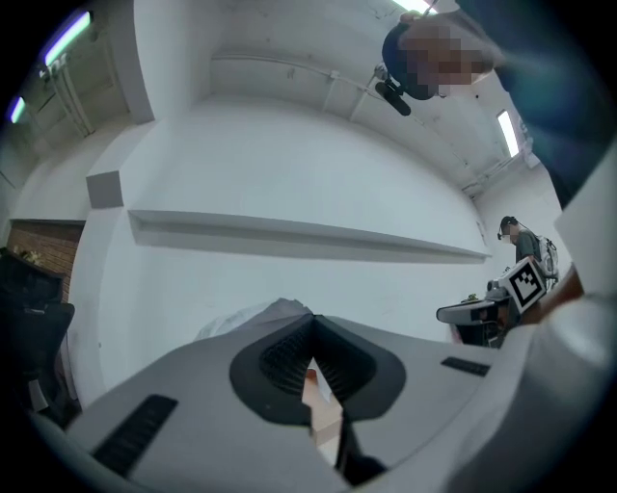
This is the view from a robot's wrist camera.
Q: Please determine whether the surface at column 177, row 243 is closer to the camera than the surface at column 282, row 167. Yes or no?
A: Yes.
Q: Distance from camera to the surface at column 330, row 231 minus distance to the surface at column 217, row 255: what is it? No need to be exact.
A: 16 centimetres.
Q: Find the distance between the surface at column 256, row 219 and the camera. No need to be exact.
A: 71 centimetres.
